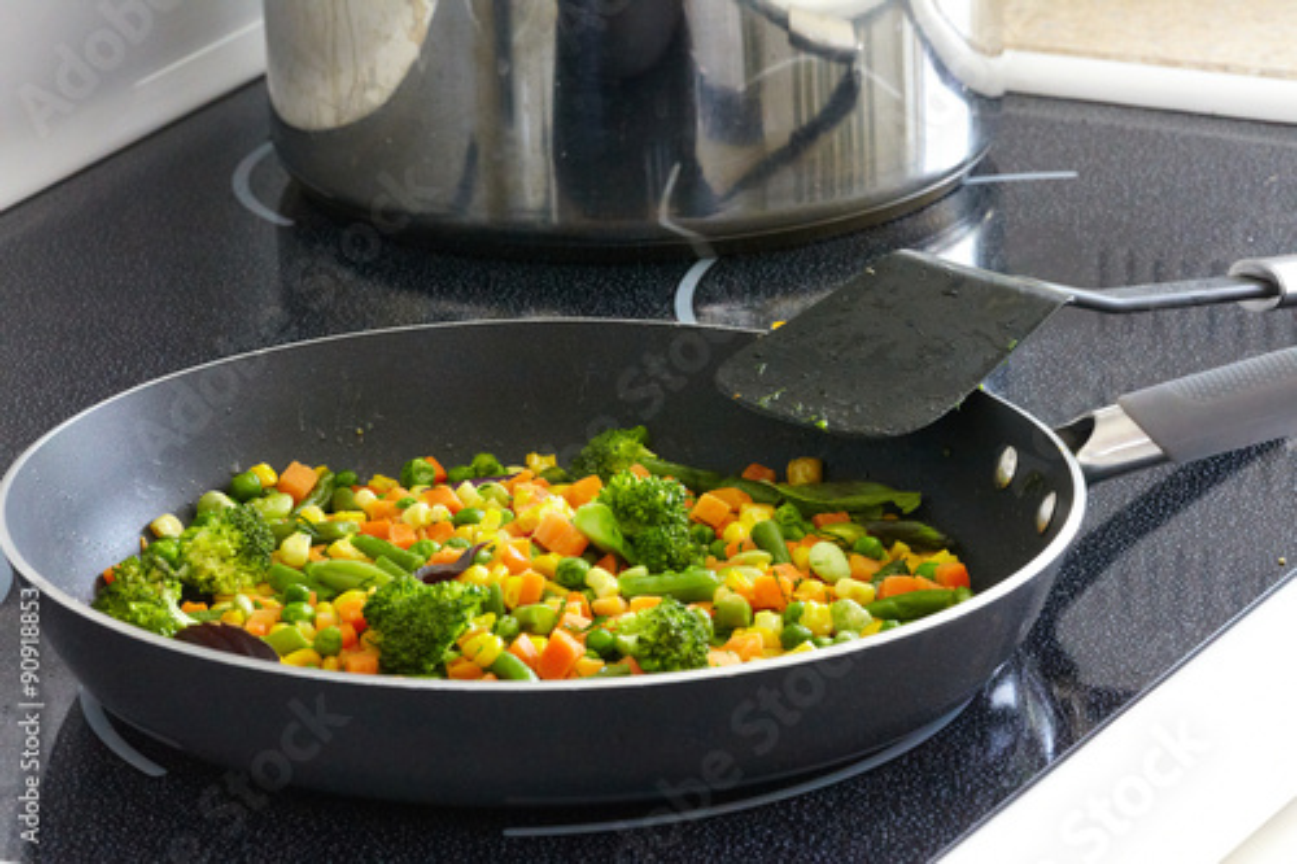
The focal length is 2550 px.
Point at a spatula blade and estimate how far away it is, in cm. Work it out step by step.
Position in the image: (888, 346)
Opposite edges: (725, 393), (1062, 291)
Apparent size = √((1062 - 725)² + (393 - 291)²) = 352 px
Real size ≈ 9.3 cm
Depth = focal length × real size / apparent size = 2550 × 9.3 / 352 = 67.4 cm
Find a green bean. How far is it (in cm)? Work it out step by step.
Position in the image: (348, 574)
Opposite edges: (307, 572), (390, 577)
Apparent size = √((390 - 307)² + (577 - 572)²) = 83 px
Real size ≈ 2.1 cm
Depth = focal length × real size / apparent size = 2550 × 2.1 / 83 = 64.5 cm
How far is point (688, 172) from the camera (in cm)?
84.4
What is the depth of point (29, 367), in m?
0.81
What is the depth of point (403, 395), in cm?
73.1
